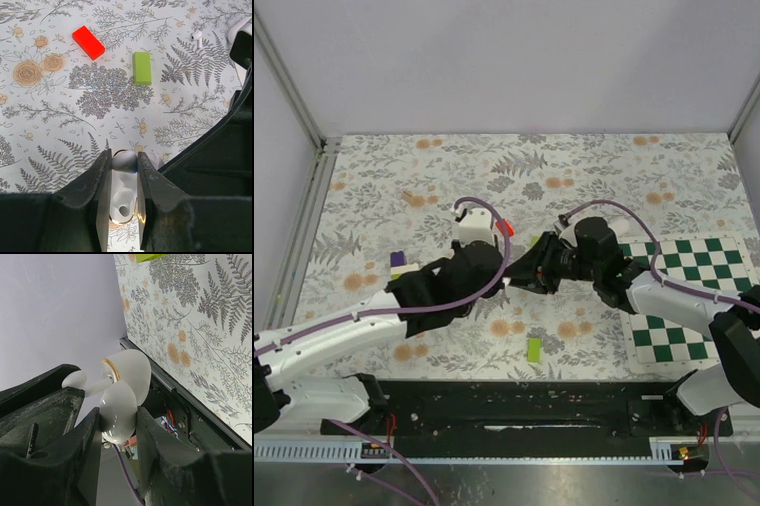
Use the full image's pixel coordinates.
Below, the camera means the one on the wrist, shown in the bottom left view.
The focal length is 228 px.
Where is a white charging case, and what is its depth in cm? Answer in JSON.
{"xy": [120, 405], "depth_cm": 12.4}
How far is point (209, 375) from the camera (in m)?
0.325
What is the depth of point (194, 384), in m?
0.376
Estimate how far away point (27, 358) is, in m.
0.688
